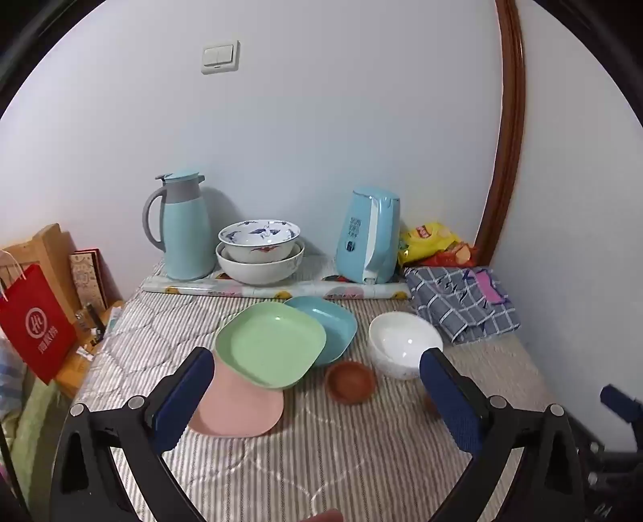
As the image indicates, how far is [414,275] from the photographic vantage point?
1.619 ft

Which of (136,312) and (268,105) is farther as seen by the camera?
(268,105)

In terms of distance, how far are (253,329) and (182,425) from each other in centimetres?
30.9

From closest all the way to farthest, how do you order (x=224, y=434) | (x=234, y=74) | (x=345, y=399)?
(x=224, y=434) → (x=345, y=399) → (x=234, y=74)

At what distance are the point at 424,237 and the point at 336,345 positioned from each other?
1.250ft

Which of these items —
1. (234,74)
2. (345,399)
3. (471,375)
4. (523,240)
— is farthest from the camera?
(523,240)

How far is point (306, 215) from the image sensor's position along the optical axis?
0.619m

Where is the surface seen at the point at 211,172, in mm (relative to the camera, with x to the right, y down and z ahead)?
(-260, -264, 529)

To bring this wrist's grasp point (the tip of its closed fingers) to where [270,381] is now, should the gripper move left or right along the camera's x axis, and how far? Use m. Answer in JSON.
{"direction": "left", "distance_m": 0.062}

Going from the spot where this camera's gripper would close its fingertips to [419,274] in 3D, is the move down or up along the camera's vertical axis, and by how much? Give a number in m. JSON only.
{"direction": "up", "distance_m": 0.044}

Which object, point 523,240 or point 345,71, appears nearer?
point 345,71

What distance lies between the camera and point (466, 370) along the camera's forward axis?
0.368m

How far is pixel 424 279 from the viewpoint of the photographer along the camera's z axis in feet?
1.574

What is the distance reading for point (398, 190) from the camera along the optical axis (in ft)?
1.977

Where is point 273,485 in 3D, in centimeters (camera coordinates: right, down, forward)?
(-5.2, 24.1, 21.1)

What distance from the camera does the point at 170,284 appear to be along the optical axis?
0.481m

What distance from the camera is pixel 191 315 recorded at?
1.437ft

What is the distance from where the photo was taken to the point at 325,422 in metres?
0.293

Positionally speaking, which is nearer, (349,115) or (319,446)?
(319,446)

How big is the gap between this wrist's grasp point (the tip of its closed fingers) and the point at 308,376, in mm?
252

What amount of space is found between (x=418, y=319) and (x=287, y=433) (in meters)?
0.277

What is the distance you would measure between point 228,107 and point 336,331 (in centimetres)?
54.8

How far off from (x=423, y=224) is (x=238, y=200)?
51.5 cm

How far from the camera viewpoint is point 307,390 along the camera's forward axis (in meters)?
0.335

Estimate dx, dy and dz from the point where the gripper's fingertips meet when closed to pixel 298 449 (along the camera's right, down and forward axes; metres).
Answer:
(-0.024, 0.179, 0.125)

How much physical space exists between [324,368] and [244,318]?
5.85 inches

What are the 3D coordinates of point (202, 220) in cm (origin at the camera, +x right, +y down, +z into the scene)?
(-25.6, -13.2, 49.7)
